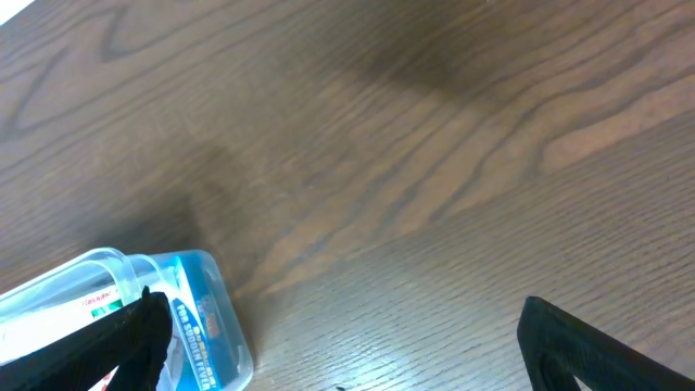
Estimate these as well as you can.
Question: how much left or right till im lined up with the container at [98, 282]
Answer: Roughly 156 mm left for the container.

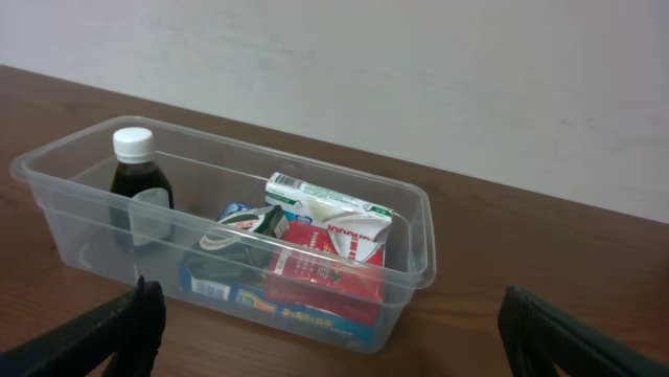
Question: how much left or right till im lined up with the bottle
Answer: Roughly 162 mm left for the bottle.

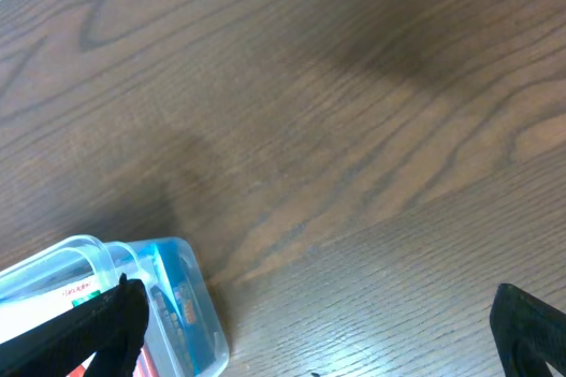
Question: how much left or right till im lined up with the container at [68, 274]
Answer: Roughly 161 mm left for the container.

